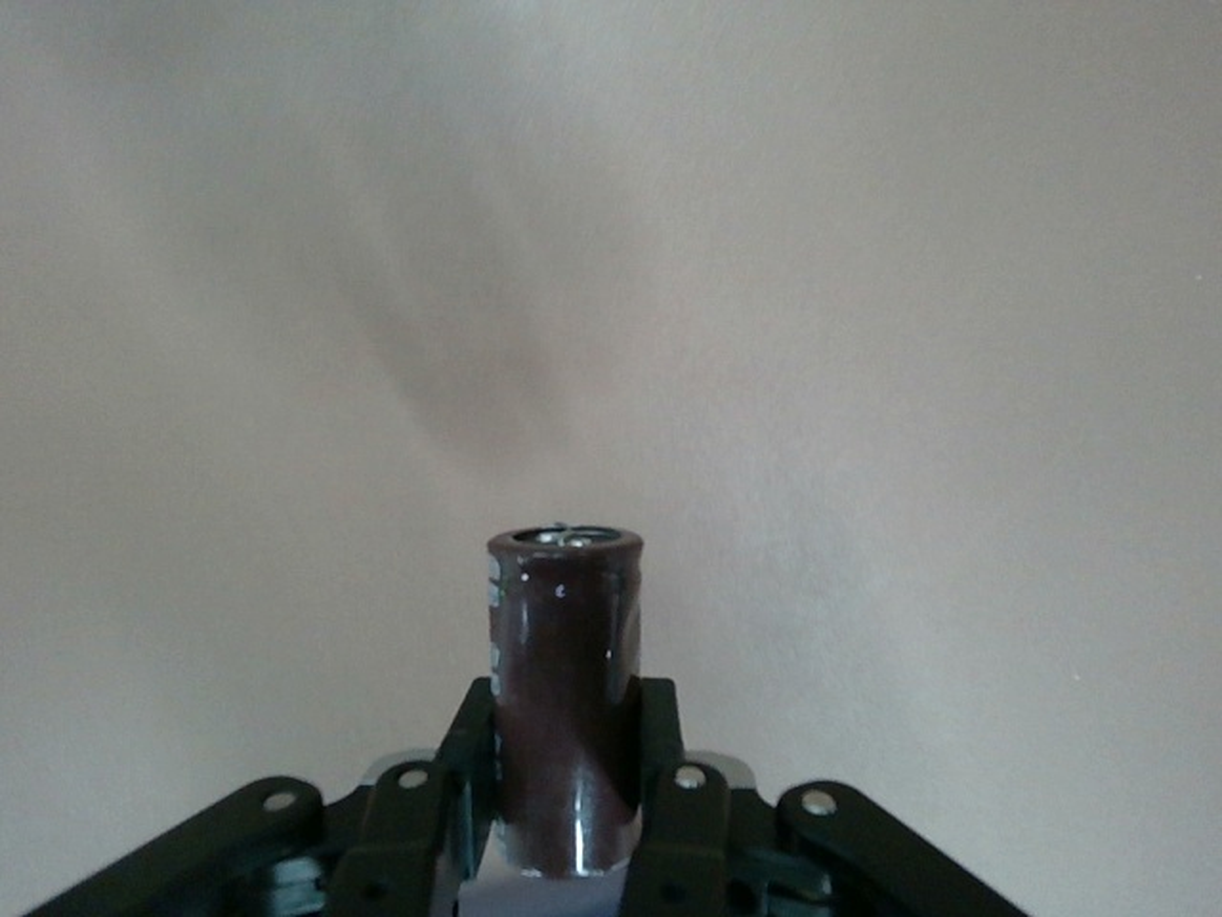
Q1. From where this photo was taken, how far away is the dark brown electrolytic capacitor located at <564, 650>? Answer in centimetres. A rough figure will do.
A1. 13 cm

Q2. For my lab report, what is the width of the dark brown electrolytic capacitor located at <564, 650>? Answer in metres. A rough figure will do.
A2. 0.03 m

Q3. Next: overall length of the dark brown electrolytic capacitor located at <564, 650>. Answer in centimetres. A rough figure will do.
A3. 6 cm

